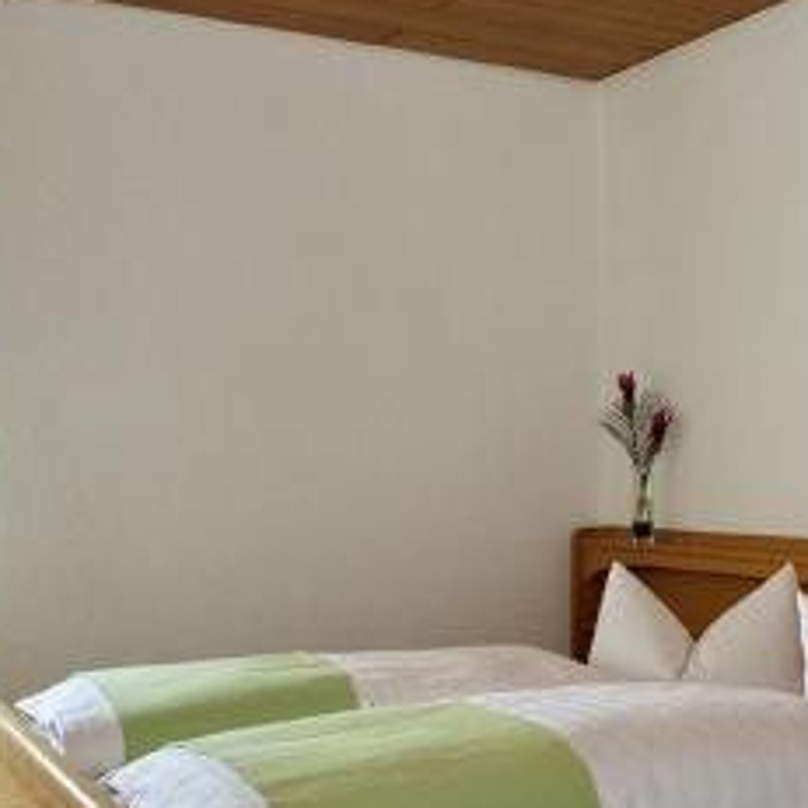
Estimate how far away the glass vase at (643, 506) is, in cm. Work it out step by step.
Edge pixels: (642, 472), (642, 541)
Real size: about 22.0 cm
Size in pixels = 541 - 472 = 69 px
Focal length: about 1330 px
Depth = focal length * real size / size in pixels = 1330 * 22.0 / 69 = 424.1 cm
